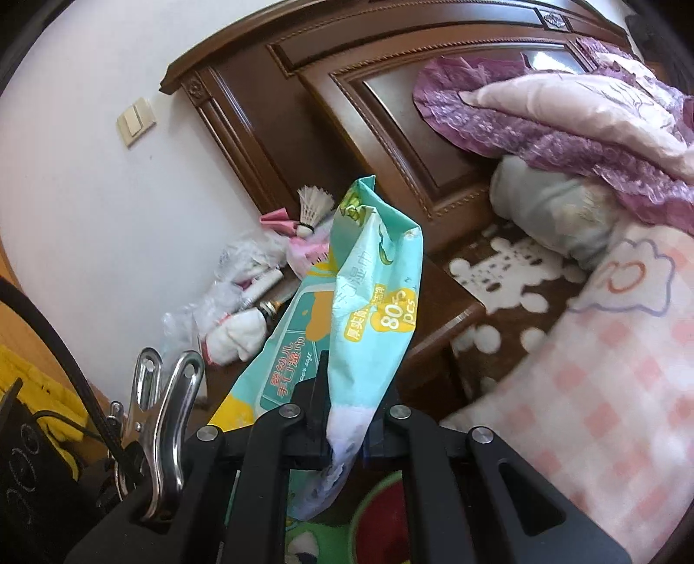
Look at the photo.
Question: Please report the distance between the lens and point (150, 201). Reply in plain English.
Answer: Depth: 0.439 metres.

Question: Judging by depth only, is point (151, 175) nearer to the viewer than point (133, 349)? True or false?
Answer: True.

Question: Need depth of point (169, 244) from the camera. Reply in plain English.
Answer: Roughly 0.496 metres.

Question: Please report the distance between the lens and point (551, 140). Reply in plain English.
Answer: About 0.195 metres.

